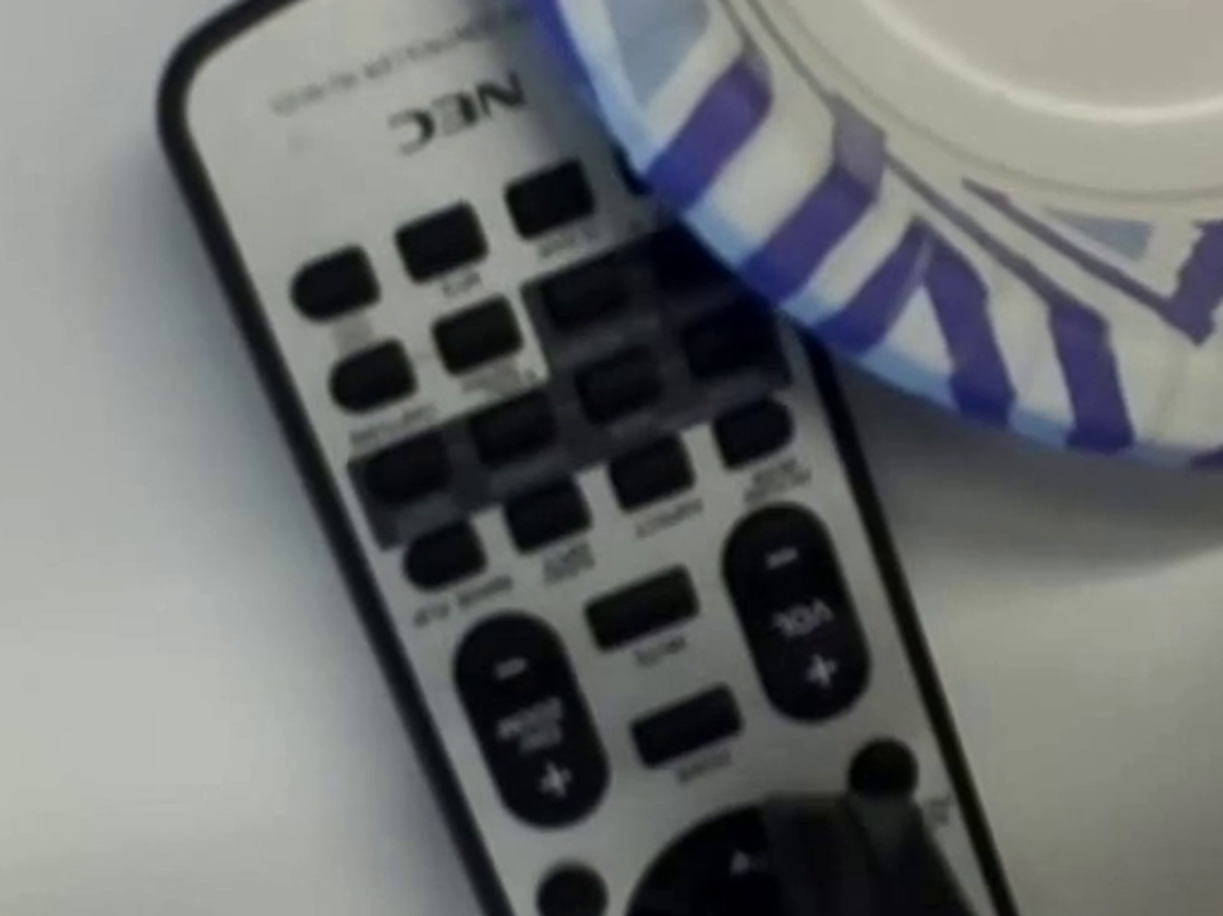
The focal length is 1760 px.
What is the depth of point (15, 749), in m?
0.180
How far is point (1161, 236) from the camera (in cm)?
17.4
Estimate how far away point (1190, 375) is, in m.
0.159
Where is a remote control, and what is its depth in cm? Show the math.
Location: (559, 416)
Opposite edges: (348, 578), (830, 375)
Span in pixels = sqrt((830 - 348)^2 + (578 - 375)^2) = 523 px
Actual span: about 5.1 cm
Distance = focal length * actual span / span in pixels = 1760 * 5.1 / 523 = 17.2 cm
